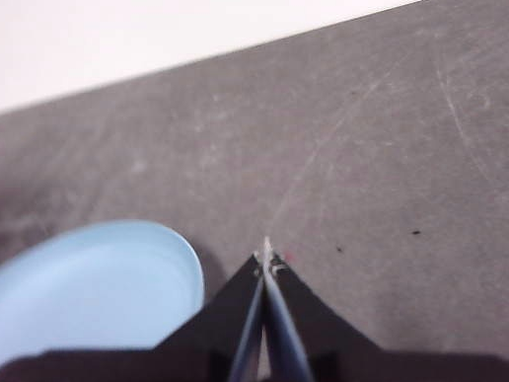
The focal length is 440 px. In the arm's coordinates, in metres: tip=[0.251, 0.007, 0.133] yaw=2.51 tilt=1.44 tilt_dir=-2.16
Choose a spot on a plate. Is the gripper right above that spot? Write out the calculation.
Plate: at (71, 288)
Going straight down, the gripper lands: below the image
Offset right in the image: about -0.178 m
Offset up in the image: about 0.150 m
Image right, in the arm's axes = (cos(yaw), sin(yaw)) = (cos(2.51), sin(2.51)) = (-0.807, 0.590)
Image up, in the arm's axes = (-sin(yaw), cos(yaw)) = (-0.590, -0.807)
Move = offset right * image right + offset up * image up = -0.178 * (-0.807, 0.590) + 0.150 * (-0.590, -0.807) = (0.055, -0.226) m
Goal = tip + move = (0.251, 0.007) + (0.055, -0.226) = (0.306, -0.219) m
Length of the move = sqrt(0.055^2 + (-0.226)^2) = 0.233 m
Lined up (within 0.02 m)? 0.233 >= 0.02, so no
